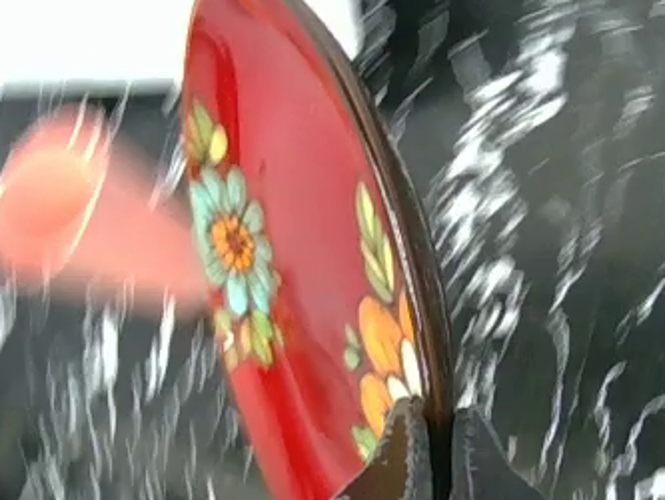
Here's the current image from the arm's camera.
[request] what is distance between the salmon-pink cup seen at [58, 211] and point [144, 157]
I need it in inches. Leave out the unit.
[reply] 5.3
[request] distance camera point [104, 235]
I need it in inches. Leave out the unit.
[reply] 18.6
[request] Do you think point [144, 157] or point [462, 203] is closer to the camera?
[reply] point [462, 203]
[request] Does the salmon-pink cup seen at [58, 211] lie beyond 10 inches of the camera? Return a boolean.
[reply] true
